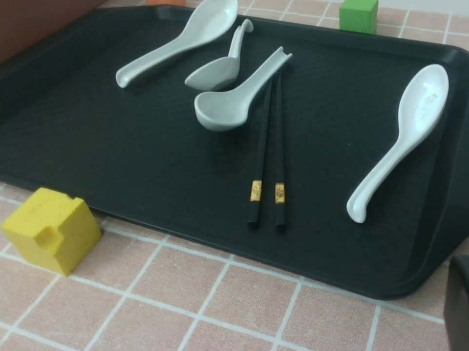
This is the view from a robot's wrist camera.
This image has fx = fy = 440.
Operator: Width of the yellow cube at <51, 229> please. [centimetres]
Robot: 5.0
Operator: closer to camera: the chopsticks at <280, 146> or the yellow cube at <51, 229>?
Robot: yellow cube
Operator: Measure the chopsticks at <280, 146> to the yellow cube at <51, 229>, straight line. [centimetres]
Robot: 17.4
